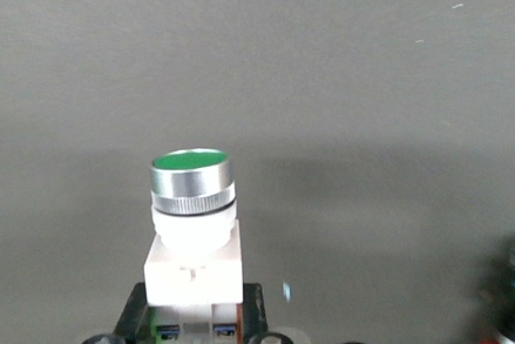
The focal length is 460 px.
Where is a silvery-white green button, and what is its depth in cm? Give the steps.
Location: (191, 179)
Opposite edges: (153, 181), (232, 181)
Apparent size = 232 - 153 = 79 px
True size: about 2.6 cm
Distance = focal length * true size / apparent size = 460 * 2.6 / 79 = 15.1 cm
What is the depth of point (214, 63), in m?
0.234
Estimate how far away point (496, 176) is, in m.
0.247
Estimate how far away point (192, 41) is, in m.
0.231
